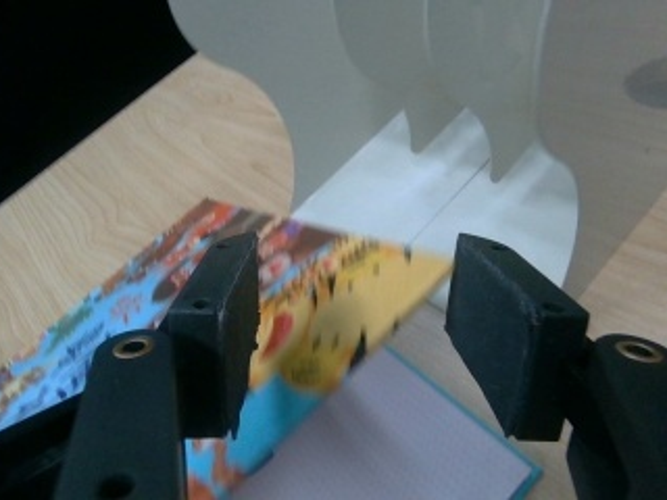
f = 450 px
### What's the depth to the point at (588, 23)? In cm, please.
10.5 centimeters

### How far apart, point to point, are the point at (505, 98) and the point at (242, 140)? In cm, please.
24.0 centimeters

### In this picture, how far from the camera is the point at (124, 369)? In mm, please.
61 millimeters

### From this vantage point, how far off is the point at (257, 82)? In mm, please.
249 millimeters

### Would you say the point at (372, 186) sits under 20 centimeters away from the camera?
no

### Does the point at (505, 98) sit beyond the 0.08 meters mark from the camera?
yes

